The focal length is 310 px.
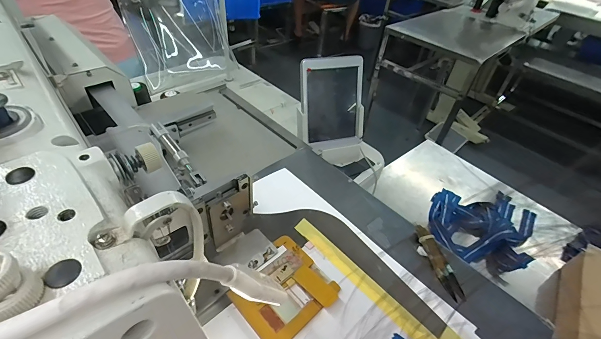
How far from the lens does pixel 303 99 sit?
69.1 cm

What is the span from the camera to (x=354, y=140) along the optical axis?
0.766 metres

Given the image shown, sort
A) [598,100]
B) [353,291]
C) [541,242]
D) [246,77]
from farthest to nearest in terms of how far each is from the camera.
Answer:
[598,100], [246,77], [541,242], [353,291]

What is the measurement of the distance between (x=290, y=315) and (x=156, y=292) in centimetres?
27.8

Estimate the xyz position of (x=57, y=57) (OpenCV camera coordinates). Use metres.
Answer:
(-0.467, -0.216, 0.591)

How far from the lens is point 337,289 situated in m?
0.404

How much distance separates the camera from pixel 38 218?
5.81 inches

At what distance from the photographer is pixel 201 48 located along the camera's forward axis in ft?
2.914

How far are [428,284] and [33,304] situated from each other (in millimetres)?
427

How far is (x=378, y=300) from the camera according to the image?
1.322 ft

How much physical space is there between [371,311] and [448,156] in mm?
799

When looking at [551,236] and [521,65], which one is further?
[521,65]

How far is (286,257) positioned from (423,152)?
794 millimetres

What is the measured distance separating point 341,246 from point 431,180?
63.3 cm

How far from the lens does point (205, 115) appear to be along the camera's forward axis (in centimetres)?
58.1

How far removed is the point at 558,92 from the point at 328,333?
2.682 m

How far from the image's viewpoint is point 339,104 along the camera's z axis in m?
0.723

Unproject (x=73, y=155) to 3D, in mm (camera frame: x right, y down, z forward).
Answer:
(-134, -8, 183)

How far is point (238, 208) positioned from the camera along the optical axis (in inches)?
16.73

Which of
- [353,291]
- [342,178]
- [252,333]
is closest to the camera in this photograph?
[252,333]

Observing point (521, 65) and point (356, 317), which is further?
point (521, 65)

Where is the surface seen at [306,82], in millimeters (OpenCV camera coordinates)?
(13, -189, 669)

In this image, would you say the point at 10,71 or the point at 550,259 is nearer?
the point at 10,71
